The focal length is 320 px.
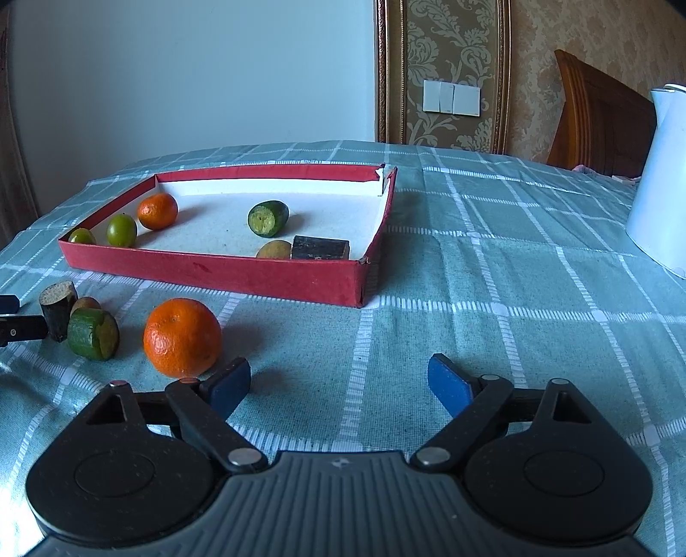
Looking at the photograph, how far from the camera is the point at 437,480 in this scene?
0.160 ft

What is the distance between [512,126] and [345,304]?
3.272 feet

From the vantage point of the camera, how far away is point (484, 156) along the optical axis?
538 mm

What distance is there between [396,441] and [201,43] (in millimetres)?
982

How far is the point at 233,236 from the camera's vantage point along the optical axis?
0.285m

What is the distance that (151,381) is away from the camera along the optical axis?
6.13 inches

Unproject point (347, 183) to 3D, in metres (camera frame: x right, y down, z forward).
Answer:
(0.009, -0.113, 0.344)

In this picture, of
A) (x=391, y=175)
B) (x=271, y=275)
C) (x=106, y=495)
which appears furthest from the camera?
(x=391, y=175)

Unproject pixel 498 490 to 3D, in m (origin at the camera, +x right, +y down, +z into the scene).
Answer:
(0.028, 0.036, 0.043)

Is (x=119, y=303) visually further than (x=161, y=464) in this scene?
Yes

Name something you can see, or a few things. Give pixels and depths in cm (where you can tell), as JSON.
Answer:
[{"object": "orange", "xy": [182, 336], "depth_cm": 14.3}, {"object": "white kettle", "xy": [662, 180]}, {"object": "red tray", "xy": [240, 274], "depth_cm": 20.2}]

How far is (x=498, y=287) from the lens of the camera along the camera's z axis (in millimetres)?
218

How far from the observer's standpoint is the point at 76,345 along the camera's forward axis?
151 mm

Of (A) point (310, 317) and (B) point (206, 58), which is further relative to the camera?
(B) point (206, 58)

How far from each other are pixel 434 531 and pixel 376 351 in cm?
13.6

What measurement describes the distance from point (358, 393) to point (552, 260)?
222mm

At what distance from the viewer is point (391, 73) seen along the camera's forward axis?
68.1 centimetres

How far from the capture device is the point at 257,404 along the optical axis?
0.146 meters
